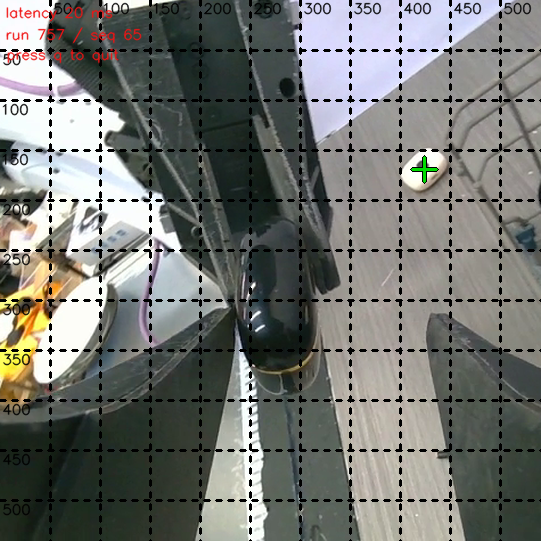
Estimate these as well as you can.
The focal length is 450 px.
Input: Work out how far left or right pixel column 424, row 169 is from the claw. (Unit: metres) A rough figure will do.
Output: Right 0.10 meters.
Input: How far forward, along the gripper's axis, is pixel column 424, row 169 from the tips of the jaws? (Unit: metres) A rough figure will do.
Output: 0.34 meters.
